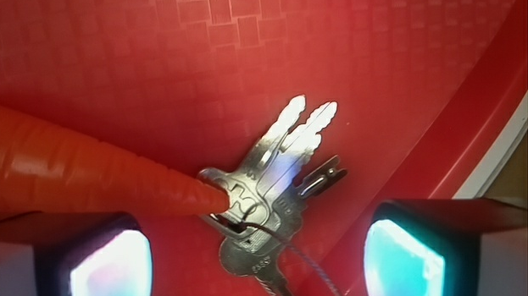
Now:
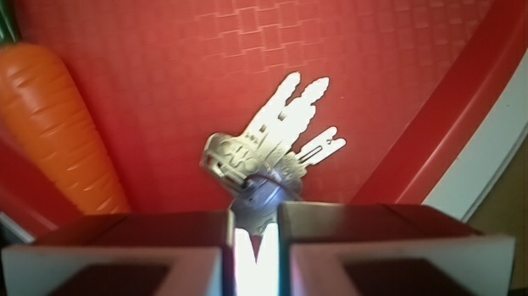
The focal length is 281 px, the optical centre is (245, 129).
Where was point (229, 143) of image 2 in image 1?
[222, 180]
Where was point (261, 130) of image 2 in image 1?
[260, 164]
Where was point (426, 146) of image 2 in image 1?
[432, 178]
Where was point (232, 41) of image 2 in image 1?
[227, 56]
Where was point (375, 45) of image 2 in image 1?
[385, 65]
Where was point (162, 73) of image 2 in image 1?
[136, 95]
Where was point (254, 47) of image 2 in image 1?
[253, 65]
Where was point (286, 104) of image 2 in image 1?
[289, 133]
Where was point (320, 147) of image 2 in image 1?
[322, 178]
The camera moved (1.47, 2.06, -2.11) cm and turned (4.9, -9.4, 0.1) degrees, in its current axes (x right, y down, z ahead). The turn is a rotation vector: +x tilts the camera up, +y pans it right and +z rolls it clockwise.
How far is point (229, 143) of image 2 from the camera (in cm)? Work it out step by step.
In image 1: (222, 180)
Lens distortion: small
With the camera's turn undone = (222, 180) rotated by (-4.9, 9.4, -0.1) degrees = (268, 205)
Parallax in y = 205 - 143 = 62 px
Pixels from centre = 205 - 129 = 76 px
Depth = (focal length · move down - pixels from centre · move ahead) / parallax = (281 · 2.06 - 76 · (-2.11)) / 62 = (578.86 - (-160.36)) / 62 = 739.22 / 62 = 11.9 cm
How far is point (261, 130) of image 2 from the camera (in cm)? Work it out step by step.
In image 1: (260, 164)
Lens distortion: small
With the camera's turn undone = (260, 164) rotated by (-4.9, 9.4, -0.1) degrees = (308, 190)
Parallax in y = 190 - 130 = 60 px
Pixels from centre = 190 - 129 = 61 px
Depth = (focal length · move down - pixels from centre · move ahead) / parallax = (281 · 2.06 - 61 · (-2.11)) / 60 = (578.86 - (-128.71)) / 60 = 707.57 / 60 = 11.8 cm
